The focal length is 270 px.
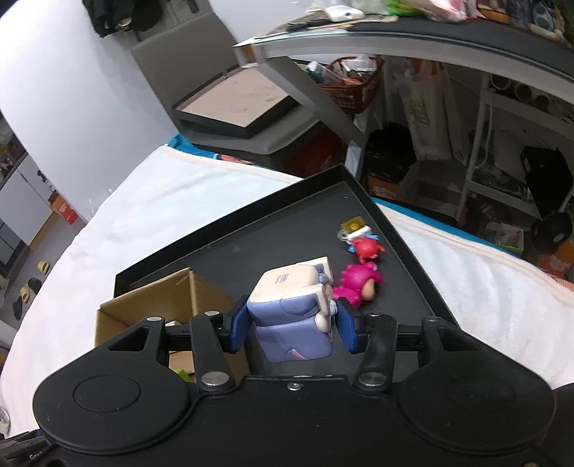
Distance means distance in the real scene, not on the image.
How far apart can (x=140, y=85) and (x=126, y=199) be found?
3.803 ft

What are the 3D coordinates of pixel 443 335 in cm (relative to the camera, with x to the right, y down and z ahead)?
(5.1, 3.4, 7.7)

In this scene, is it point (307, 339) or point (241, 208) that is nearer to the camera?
point (307, 339)

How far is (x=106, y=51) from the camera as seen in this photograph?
3.093ft

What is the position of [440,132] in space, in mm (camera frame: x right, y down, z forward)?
(326, -233, 499)

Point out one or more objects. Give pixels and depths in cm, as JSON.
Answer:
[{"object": "black tray", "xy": [287, 230], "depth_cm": 35.8}, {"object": "box", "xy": [161, 305], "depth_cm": 26.5}, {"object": "blue toy", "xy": [292, 316], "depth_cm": 11.2}]

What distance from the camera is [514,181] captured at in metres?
0.49

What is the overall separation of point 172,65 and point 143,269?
687 mm

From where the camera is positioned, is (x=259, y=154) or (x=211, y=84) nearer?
(x=259, y=154)

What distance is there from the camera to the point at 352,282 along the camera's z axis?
263 millimetres

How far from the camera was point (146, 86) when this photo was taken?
125.5 cm

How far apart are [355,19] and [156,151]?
2.085 ft

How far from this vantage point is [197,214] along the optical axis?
44.1cm

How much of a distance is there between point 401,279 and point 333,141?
0.59 m

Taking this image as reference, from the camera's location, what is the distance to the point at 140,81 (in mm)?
1209

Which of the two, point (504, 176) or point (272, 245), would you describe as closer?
point (272, 245)

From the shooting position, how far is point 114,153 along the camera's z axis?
126.3cm

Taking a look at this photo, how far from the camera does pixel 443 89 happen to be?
16.84 inches
